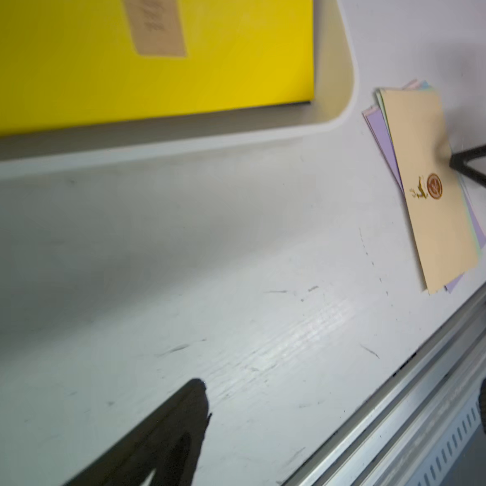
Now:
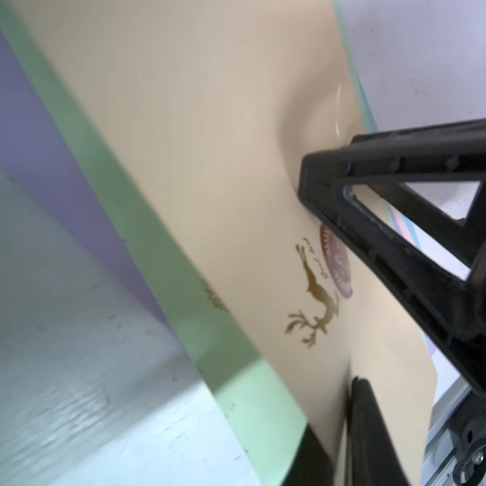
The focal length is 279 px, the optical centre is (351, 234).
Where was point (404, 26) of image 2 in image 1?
[456, 112]
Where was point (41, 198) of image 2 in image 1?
[384, 158]
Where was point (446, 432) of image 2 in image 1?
out of view
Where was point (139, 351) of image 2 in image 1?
[398, 209]
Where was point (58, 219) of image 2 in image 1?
[386, 164]
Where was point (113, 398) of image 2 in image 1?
[393, 222]
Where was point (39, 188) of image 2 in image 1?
[384, 155]
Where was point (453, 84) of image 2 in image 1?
[474, 133]
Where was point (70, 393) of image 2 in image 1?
[386, 216]
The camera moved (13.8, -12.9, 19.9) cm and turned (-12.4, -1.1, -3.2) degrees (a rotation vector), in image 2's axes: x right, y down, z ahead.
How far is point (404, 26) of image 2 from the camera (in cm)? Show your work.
In image 1: (456, 112)
Lens distortion: small, but non-square pixels can throw off triangulation
Depth by eye ≈ 14.7 cm
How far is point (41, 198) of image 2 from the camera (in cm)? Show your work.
In image 1: (384, 158)
Lens distortion: small, but non-square pixels can throw off triangulation
Depth by eye ≈ 8.1 cm
